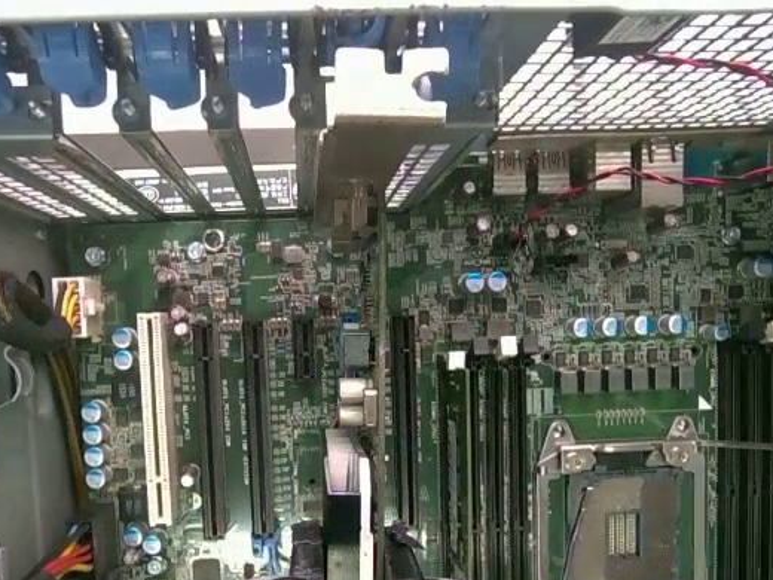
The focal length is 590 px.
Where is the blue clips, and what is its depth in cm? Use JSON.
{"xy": [72, 63], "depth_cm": 12.0}
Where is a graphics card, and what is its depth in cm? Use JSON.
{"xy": [350, 518], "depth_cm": 12.8}
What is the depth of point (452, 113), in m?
0.136
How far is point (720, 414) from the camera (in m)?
0.254
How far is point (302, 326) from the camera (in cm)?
23.9
